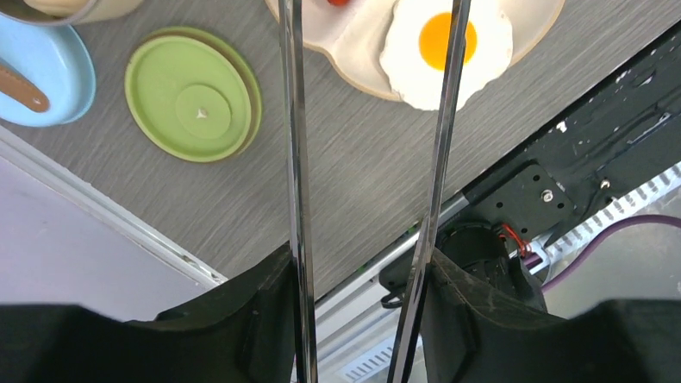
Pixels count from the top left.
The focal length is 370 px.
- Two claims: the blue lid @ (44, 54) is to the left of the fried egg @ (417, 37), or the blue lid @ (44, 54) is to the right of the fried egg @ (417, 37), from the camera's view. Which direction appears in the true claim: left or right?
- Left
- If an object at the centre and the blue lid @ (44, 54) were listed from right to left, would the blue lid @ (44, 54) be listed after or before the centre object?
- After
